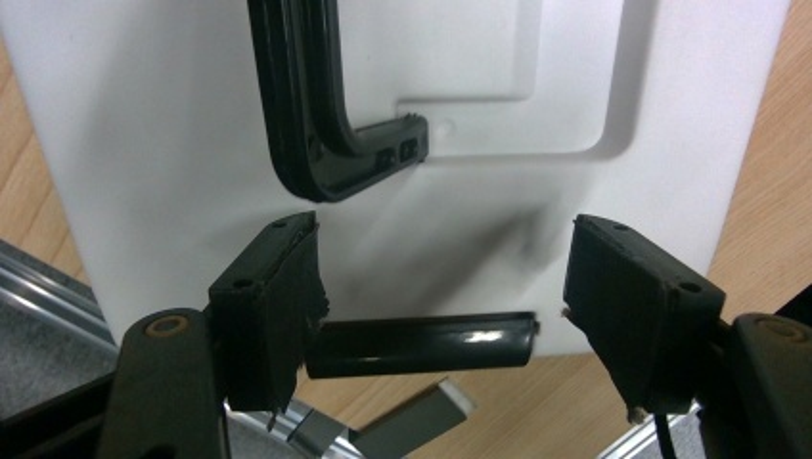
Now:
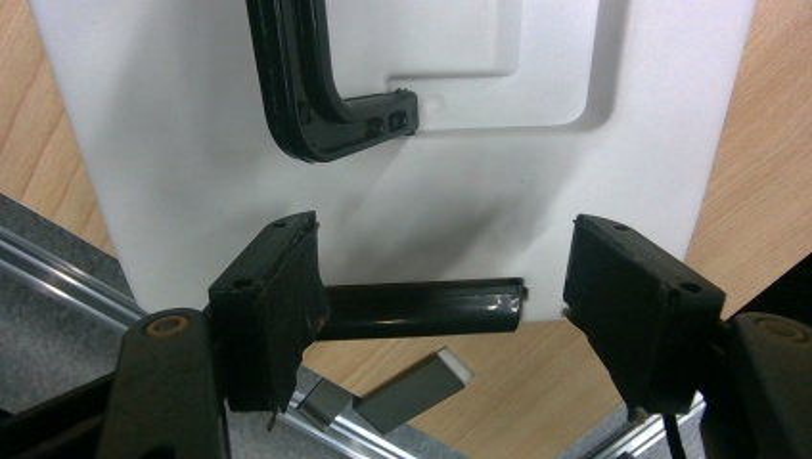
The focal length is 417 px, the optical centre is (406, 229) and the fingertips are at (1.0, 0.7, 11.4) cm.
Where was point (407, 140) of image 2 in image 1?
[417, 168]
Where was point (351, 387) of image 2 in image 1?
[347, 420]
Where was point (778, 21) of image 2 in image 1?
[793, 46]
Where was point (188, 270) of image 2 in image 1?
[167, 288]
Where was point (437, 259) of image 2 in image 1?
[441, 291]
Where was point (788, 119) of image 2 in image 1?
[799, 144]
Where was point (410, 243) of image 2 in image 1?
[414, 276]
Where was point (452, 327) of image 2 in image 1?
[458, 363]
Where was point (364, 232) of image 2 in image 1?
[366, 264]
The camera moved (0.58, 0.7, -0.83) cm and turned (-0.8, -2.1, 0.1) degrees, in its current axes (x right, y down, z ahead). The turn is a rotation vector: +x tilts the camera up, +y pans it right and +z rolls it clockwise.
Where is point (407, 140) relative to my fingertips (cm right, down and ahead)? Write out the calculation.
Same point in image 1: (417, 168)
Lens distortion: small
Corrected for the turn = (417, 168) rotated by (0.8, 2.1, -0.1) degrees = (432, 162)
Shift in x = 432 − 407 = 25 px
Pixels from centre = 432 − 406 = 26 px
Depth = (focal length × move right − pixels from centre × move ahead) / shift = (417 × 0.58 − 26 × (-0.83)) / 25 = (241.86 − (-21.58)) / 25 = 263.44 / 25 = 10.5 cm
Right of the camera = (x − centre x) × depth / focal length = (407 − 406) × 10.5 / 417 = 0.0 cm
Down from the camera = (y − centre y) × depth / focal length = (140 − 229) × 10.5 / 417 = -2.2 cm
From the fingertips = (right, down, depth) − fingertips = (0.0, -2.2, 10.5) − (1.0, 0.7, 11.4) = (-1.0, -2.9, -0.9) cm
Between the fingers? no
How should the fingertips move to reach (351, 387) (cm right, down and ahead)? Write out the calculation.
Same point in image 1: (347, 420)
Lens distortion: small
Corrected for the turn = (347, 420) rotated by (0.8, 2.1, -0.1) degrees = (363, 412)
Shift in y = 412 − 387 = 25 px
Pixels from centre = 412 − 229 = 183 px
Depth = (focal length × move down − pixels from centre × move ahead) / shift = (417 × 0.7 − 183 × (-0.83)) / 25 = (291.9 − (-151.89)) / 25 = 443.79 / 25 = 17.8 cm
Right of the camera = (x − centre x) × depth / focal length = (351 − 406) × 17.8 / 417 = -2.3 cm
Down from the camera = (y − centre y) × depth / focal length = (387 − 229) × 17.8 / 417 = 6.7 cm
From the fingertips = (right, down, depth) − fingertips = (-2.3, 6.7, 17.8) − (1.0, 0.7, 11.4) = (-3.3, 6.0, 6.4) cm
Between the fingers? no
